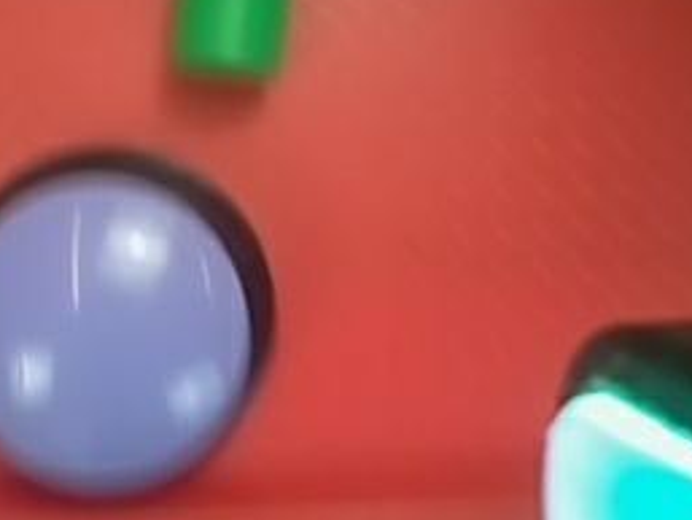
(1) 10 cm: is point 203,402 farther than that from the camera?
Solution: yes
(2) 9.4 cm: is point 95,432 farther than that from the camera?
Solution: yes
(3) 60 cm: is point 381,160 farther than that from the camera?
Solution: no
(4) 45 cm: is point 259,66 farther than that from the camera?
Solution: no
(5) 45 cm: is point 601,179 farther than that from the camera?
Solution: no
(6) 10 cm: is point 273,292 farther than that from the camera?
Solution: yes
